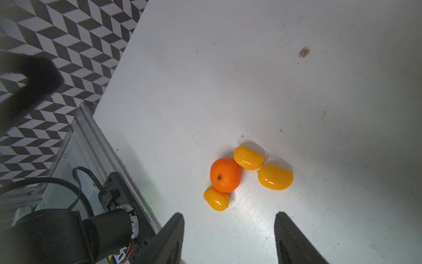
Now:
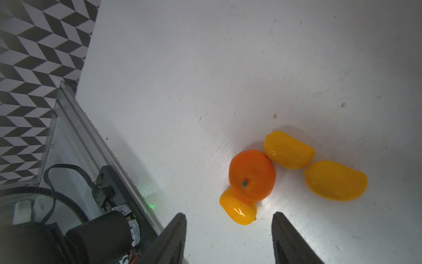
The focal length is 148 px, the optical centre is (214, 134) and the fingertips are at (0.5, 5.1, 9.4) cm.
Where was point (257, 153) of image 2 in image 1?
[230, 160]
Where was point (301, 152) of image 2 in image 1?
[256, 159]
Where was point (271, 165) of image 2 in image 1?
[238, 168]
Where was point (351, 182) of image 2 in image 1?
[283, 177]
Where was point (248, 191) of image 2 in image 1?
[223, 185]
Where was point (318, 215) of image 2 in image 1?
[269, 202]
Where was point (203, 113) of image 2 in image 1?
[195, 132]
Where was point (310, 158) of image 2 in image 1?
[261, 163]
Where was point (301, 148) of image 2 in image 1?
[256, 157]
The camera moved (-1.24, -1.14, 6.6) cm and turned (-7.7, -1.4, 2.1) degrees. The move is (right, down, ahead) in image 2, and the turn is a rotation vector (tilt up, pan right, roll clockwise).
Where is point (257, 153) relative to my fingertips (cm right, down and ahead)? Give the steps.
Match in image 1: (230, 160)
Lens distortion: small
Corrected for the turn = (230, 160) rotated by (7.7, 1.4, -2.1) degrees = (234, 139)
Shift in x = 234 - 257 = -23 px
Pixels from centre = 234 - 214 = 20 px
Depth = (focal length × move right - pixels from centre × move ahead) / shift = (148 × (-1.24) - 20 × 6.6) / (-23) = (-183.52 - 132) / (-23) = -315.52 / (-23) = 13.7 cm
Right of the camera = (x - centre x) × depth / focal length = (257 - 214) × 13.7 / 148 = 4.0 cm
Down from the camera = (y - centre y) × depth / focal length = (153 - 134) × 13.7 / 148 = 1.8 cm
From the fingertips = (right, down, depth) - fingertips = (4.0, 1.8, 13.7) - (0.5, 5.1, 9.4) = (3.5, -3.3, 4.3) cm
Is that point where the fingertips would close? no
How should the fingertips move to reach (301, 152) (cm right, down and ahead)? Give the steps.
Match in image 1: (256, 159)
Lens distortion: small
Corrected for the turn = (256, 159) rotated by (7.7, 1.4, -2.1) degrees = (260, 137)
Shift in x = 260 - 301 = -41 px
Pixels from centre = 260 - 214 = 46 px
Depth = (focal length × move right - pixels from centre × move ahead) / shift = (148 × (-1.24) - 46 × 6.6) / (-41) = (-183.52 - 303.6) / (-41) = -487.12 / (-41) = 11.9 cm
Right of the camera = (x - centre x) × depth / focal length = (301 - 214) × 11.9 / 148 = 7.0 cm
Down from the camera = (y - centre y) × depth / focal length = (152 - 134) × 11.9 / 148 = 1.4 cm
From the fingertips = (right, down, depth) - fingertips = (7.0, 1.4, 11.9) - (0.5, 5.1, 9.4) = (6.5, -3.7, 2.5) cm
Is that point where the fingertips would close? no
